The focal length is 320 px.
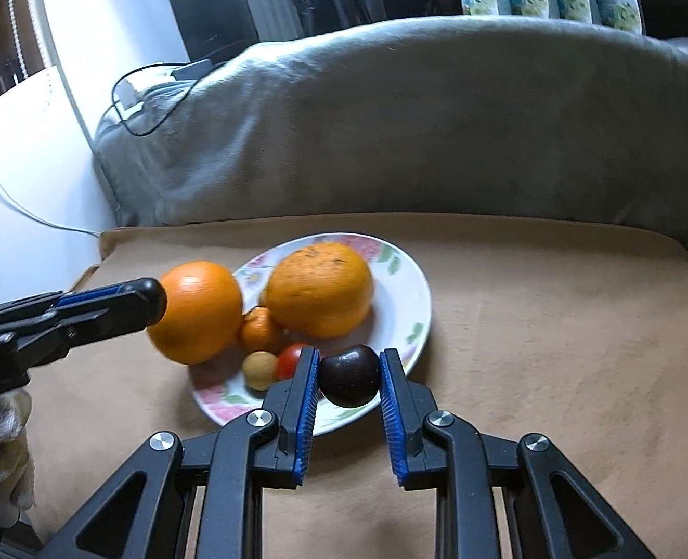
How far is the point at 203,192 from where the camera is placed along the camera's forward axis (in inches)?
13.20

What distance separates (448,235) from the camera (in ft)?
0.87

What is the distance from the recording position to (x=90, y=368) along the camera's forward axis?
272mm

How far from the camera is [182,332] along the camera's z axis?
0.17 m

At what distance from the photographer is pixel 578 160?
19.2 cm

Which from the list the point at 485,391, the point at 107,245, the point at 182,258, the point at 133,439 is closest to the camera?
the point at 485,391

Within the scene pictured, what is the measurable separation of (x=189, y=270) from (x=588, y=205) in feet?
1.04

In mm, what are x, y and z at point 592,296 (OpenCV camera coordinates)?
(184, 13, 185)

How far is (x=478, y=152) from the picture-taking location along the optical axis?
0.740 feet

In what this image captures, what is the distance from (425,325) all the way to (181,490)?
0.498ft

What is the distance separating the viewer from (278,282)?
20.2cm

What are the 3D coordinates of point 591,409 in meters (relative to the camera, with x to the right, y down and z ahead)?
(0.145, 0.077, 0.136)

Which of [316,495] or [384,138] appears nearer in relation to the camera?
[316,495]

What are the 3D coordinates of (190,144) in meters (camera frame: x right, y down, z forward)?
(-0.175, -0.153, 0.313)

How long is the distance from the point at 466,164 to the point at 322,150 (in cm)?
12.3

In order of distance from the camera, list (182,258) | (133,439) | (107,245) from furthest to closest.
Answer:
(107,245)
(182,258)
(133,439)

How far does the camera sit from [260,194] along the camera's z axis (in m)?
0.32

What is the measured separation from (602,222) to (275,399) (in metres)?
0.29

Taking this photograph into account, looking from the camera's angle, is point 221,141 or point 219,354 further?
point 221,141

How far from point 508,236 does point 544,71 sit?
5.54 inches

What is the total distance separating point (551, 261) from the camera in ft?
0.71

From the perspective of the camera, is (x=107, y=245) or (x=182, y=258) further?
(x=107, y=245)

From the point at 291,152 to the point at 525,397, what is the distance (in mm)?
266
